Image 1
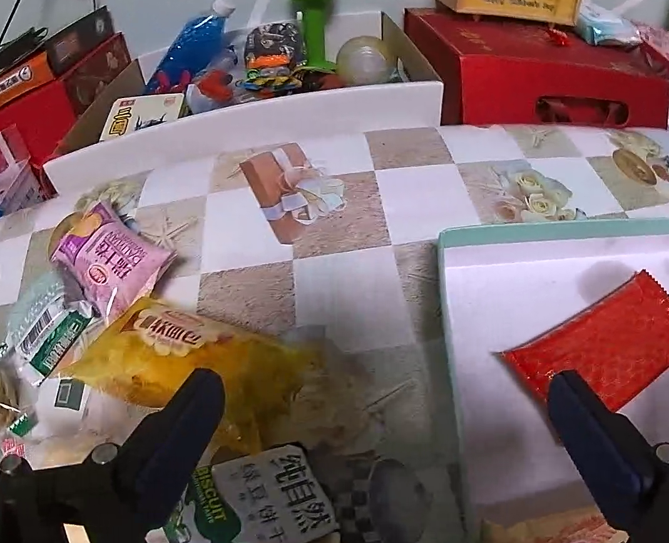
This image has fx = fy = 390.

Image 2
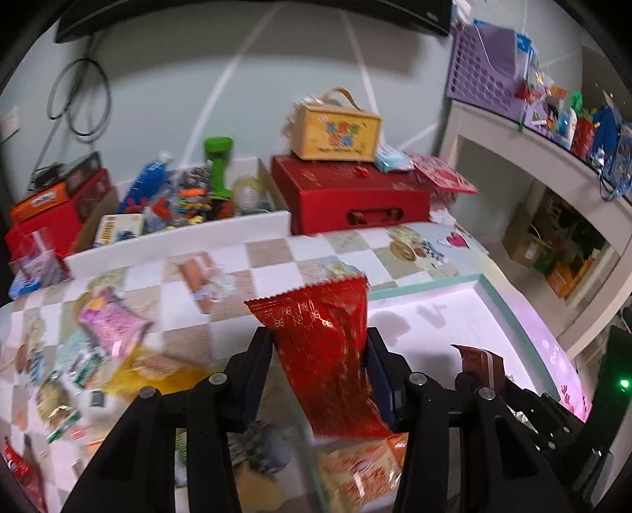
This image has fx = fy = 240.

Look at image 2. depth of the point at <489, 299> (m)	0.288
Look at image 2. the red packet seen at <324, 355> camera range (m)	0.111
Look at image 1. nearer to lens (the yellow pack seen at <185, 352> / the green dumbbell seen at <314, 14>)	yellow pack
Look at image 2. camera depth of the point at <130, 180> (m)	0.464
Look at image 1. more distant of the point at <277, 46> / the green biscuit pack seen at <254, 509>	point at <277, 46>
